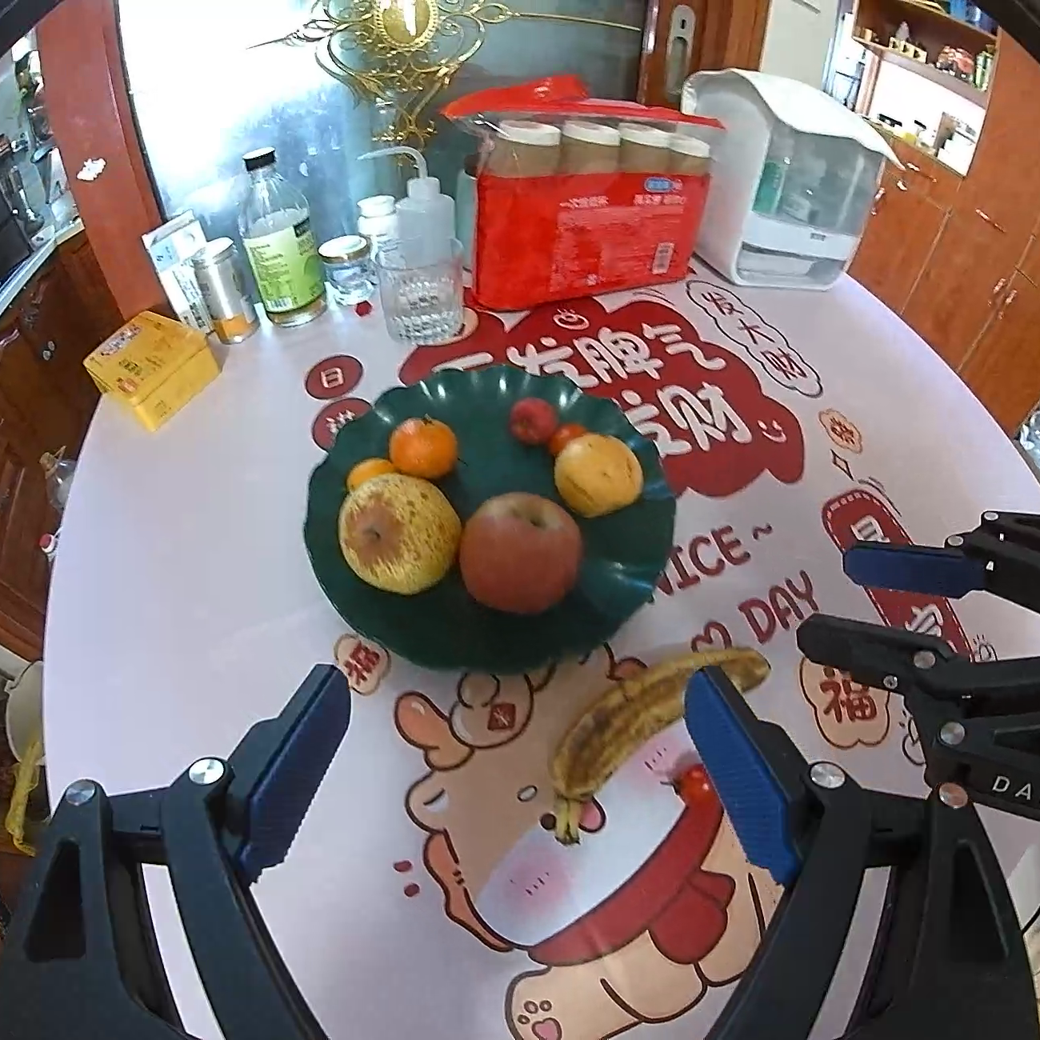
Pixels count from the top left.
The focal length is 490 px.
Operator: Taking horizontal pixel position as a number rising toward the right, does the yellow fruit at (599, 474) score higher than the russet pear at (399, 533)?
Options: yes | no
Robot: yes
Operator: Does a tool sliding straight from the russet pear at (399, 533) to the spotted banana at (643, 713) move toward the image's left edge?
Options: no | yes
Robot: no
